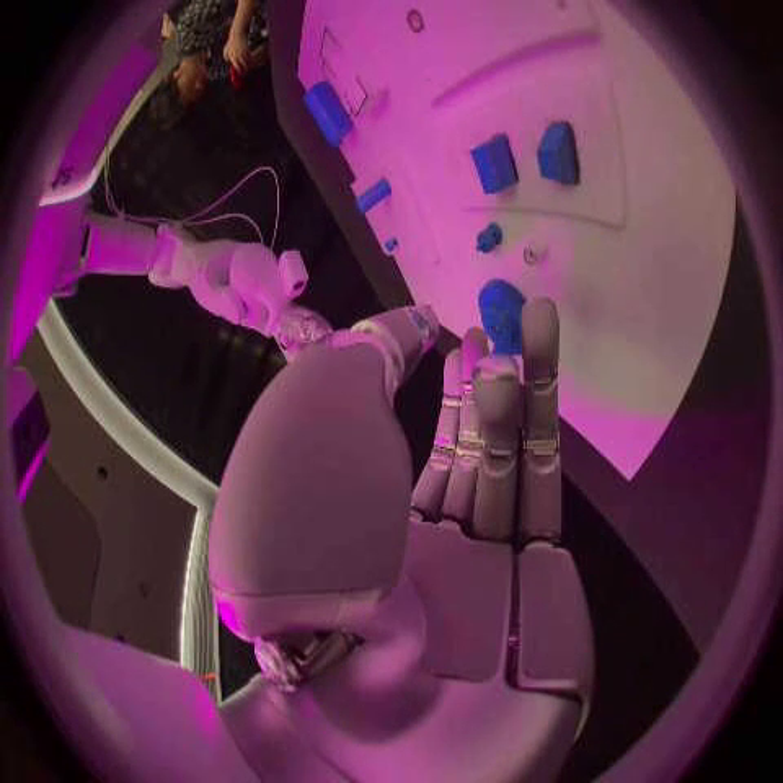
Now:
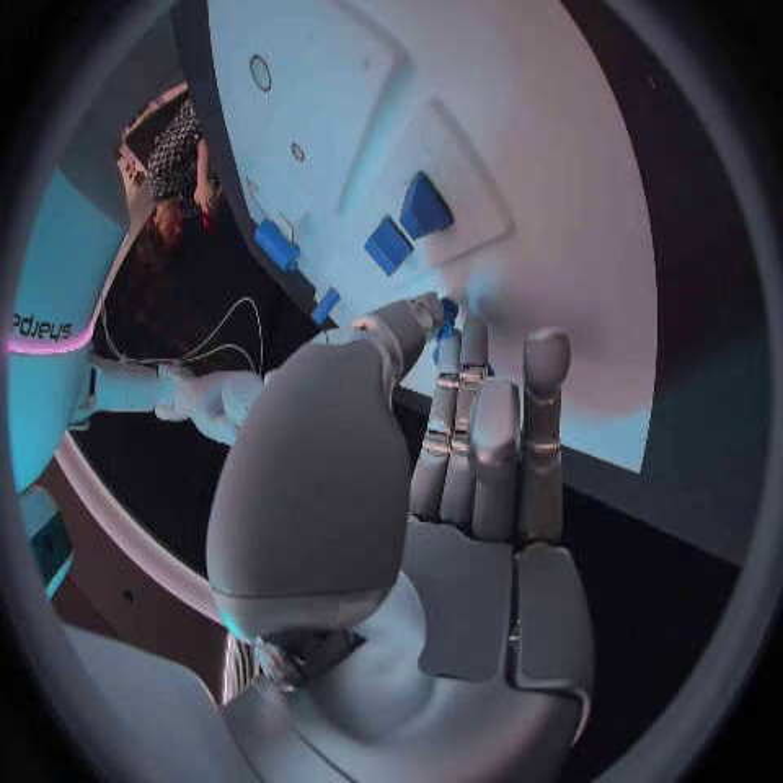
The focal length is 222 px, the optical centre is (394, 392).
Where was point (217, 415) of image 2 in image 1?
[220, 285]
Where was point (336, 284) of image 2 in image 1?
[391, 177]
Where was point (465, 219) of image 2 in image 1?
[589, 188]
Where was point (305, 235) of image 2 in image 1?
[372, 114]
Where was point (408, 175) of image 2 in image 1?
[552, 115]
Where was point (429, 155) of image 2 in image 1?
[584, 116]
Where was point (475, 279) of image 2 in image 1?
[565, 244]
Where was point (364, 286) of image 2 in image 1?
[429, 190]
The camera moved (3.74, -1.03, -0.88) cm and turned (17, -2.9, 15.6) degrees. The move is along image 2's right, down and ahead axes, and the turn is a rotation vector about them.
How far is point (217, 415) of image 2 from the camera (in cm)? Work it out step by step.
Same point in image 1: (220, 285)
Lens distortion: too large to triangulate
Depth by eye ≈ 33.7 cm
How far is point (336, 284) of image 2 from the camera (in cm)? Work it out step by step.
Same point in image 1: (391, 177)
Lens distortion: too large to triangulate
Depth by eye ≈ 25.8 cm
